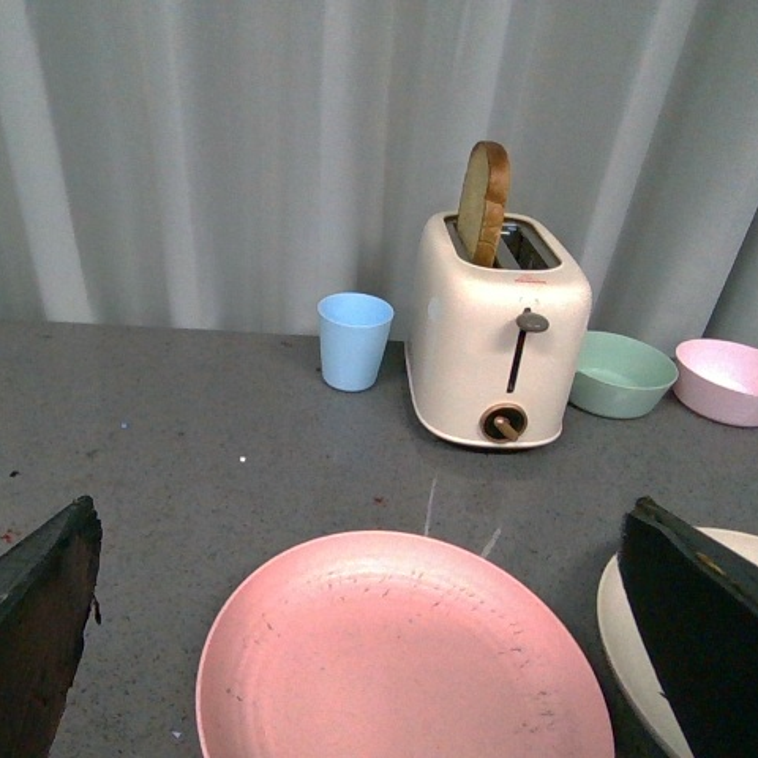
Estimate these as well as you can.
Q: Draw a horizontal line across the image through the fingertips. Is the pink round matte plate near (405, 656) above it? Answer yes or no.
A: No
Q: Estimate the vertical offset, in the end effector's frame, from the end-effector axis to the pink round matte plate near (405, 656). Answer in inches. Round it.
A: Down: 11 inches
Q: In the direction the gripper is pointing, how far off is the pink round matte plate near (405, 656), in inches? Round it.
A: 7 inches
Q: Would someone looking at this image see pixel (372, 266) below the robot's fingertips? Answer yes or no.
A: No
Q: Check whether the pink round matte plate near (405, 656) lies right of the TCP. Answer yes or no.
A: Yes
